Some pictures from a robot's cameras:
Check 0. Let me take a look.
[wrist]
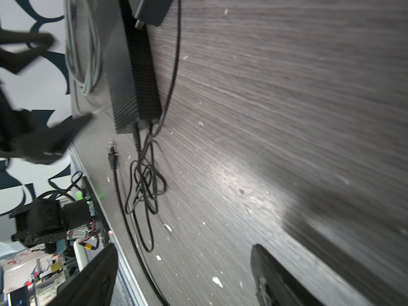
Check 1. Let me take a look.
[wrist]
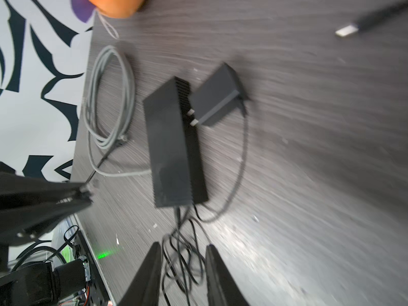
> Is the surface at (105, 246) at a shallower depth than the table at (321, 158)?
no
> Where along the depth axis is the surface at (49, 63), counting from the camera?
Close to 41.8 cm.
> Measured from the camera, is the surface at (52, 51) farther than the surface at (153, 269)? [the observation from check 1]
yes
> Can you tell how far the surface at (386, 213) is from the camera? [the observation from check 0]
It's about 8.1 cm away.
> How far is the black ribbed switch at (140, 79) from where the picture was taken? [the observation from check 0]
It's 16.1 cm away.
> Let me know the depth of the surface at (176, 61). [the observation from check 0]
Roughly 15.0 cm.
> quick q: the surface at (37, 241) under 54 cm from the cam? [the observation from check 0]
yes
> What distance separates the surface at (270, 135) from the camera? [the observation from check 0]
It's about 10.7 cm away.
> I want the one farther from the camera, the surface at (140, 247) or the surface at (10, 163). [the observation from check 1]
It's the surface at (10, 163).
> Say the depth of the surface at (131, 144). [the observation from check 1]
29.5 cm, roughly.
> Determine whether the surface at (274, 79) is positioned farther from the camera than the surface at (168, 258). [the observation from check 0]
no
